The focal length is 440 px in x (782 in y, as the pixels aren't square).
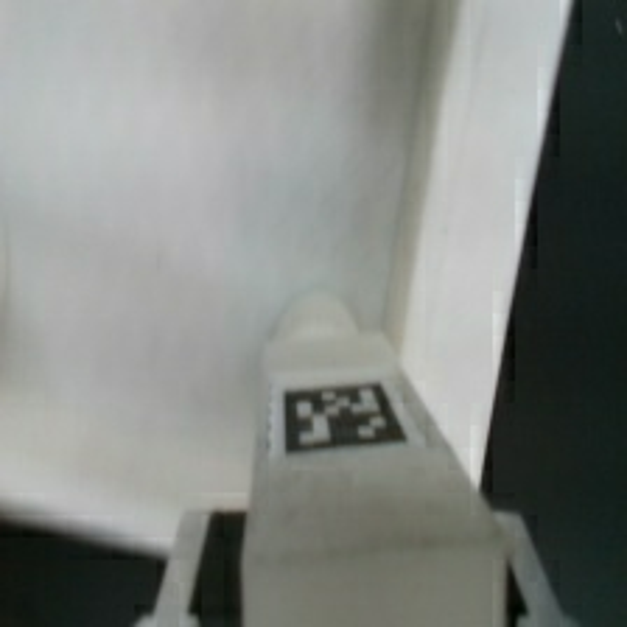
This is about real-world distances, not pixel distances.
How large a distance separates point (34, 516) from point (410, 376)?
128 millimetres

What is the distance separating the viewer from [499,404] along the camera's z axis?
0.15m

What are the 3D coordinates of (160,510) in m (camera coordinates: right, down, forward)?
(-0.053, 0.038, 0.149)

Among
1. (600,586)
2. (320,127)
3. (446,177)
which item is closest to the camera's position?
(446,177)

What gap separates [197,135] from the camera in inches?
5.40

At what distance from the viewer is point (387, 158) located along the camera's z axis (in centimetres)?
14.0

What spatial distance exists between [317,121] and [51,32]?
0.264ft

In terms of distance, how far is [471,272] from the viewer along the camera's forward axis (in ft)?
0.39

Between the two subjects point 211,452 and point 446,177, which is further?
point 211,452

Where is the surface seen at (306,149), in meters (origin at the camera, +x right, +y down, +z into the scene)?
(-0.004, -0.028, 0.139)

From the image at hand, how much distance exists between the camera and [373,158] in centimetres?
14.0

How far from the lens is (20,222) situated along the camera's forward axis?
0.454ft

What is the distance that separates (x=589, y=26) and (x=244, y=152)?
111mm

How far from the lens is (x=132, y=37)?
0.436 feet

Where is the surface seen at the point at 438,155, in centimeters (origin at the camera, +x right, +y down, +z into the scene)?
(3.1, -2.2, 11.5)

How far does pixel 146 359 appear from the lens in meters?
0.14

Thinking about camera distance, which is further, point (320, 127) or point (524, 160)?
point (320, 127)

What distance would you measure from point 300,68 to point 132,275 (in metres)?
0.07

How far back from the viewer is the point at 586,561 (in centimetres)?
16.1

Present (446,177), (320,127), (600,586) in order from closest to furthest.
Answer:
1. (446,177)
2. (320,127)
3. (600,586)

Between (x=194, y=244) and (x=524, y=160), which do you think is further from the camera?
(x=194, y=244)

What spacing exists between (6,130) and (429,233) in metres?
0.13

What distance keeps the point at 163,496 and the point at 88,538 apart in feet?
0.09
